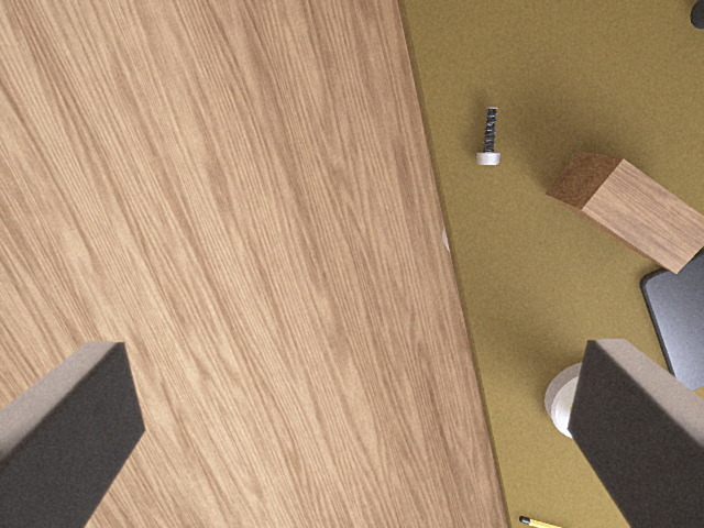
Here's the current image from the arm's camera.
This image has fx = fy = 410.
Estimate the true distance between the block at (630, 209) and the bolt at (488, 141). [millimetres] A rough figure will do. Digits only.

119

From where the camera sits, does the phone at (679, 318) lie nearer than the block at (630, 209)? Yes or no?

no

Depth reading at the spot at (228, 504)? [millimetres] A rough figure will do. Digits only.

1376

